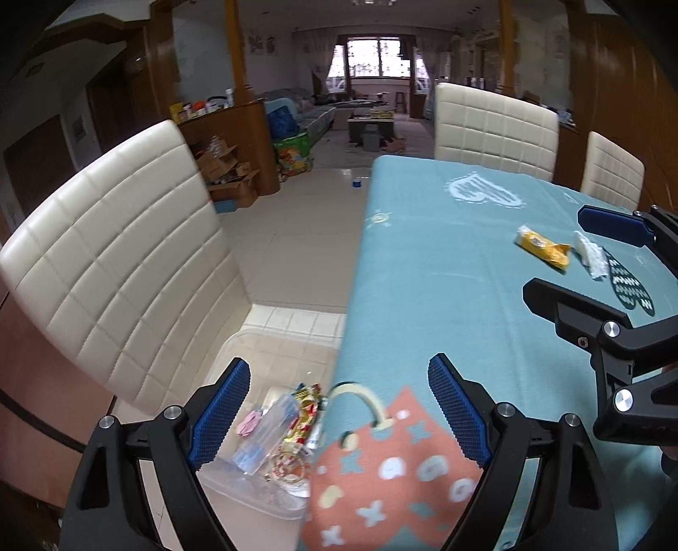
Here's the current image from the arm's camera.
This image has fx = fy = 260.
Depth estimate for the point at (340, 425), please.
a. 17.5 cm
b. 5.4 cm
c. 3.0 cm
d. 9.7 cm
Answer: a.
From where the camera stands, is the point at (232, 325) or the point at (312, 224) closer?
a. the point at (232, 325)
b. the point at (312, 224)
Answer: a.
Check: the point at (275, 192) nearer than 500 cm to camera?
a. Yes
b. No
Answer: a.
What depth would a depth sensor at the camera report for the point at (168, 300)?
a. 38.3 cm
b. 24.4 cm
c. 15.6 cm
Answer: a.
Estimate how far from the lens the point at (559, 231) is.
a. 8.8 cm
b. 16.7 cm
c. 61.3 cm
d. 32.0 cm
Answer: d.
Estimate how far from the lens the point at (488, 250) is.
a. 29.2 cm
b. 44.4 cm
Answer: a.
